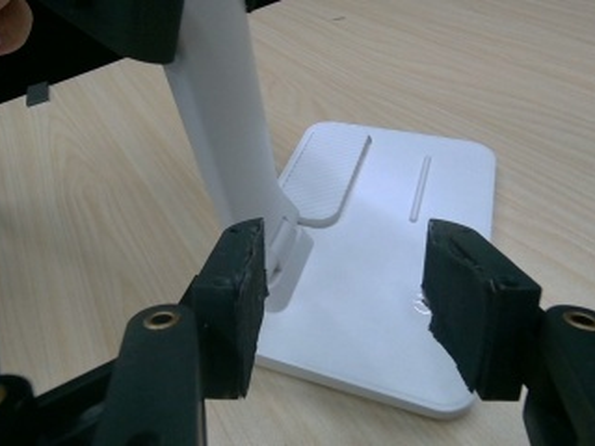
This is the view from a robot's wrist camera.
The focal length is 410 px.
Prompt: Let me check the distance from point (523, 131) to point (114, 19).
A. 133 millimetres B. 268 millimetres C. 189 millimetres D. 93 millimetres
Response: B

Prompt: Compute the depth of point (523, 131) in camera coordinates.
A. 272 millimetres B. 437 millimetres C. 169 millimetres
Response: A

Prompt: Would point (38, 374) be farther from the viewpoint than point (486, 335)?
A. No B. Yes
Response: B

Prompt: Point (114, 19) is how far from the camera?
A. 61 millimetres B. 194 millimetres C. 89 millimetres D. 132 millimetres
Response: C

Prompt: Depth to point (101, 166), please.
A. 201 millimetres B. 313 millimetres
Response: B

